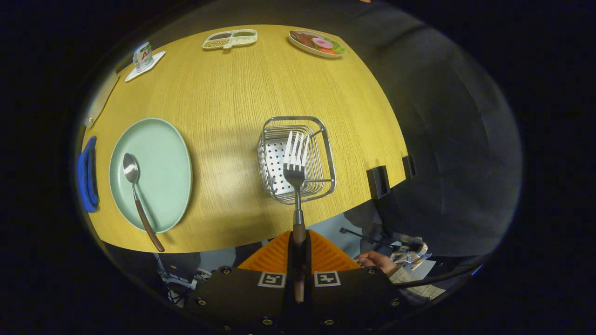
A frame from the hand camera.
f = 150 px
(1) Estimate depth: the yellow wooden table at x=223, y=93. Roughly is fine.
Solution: 9 inches
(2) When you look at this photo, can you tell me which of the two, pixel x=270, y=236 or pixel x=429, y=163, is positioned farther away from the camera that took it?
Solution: pixel x=429, y=163
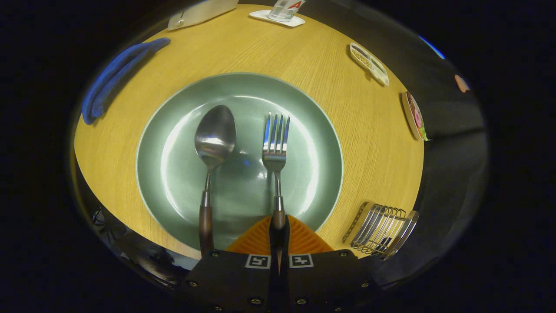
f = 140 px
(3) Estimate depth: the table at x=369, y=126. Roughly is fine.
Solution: 9 inches
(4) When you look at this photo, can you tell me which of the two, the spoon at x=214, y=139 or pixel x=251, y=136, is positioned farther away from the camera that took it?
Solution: pixel x=251, y=136
